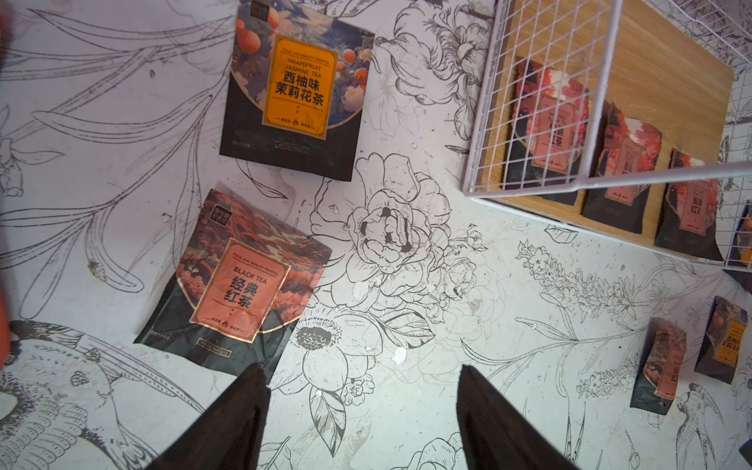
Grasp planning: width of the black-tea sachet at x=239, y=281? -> Approximately 0.074 m.
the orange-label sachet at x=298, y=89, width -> Approximately 0.038 m.
